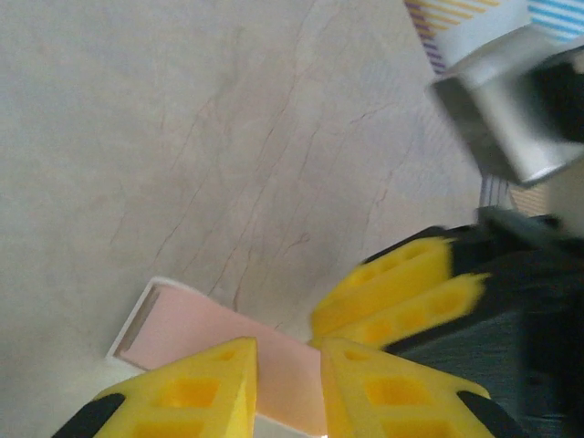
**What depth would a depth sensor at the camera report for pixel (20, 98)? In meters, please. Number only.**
0.101

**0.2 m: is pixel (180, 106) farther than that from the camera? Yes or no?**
no

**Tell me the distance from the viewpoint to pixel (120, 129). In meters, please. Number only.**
0.121

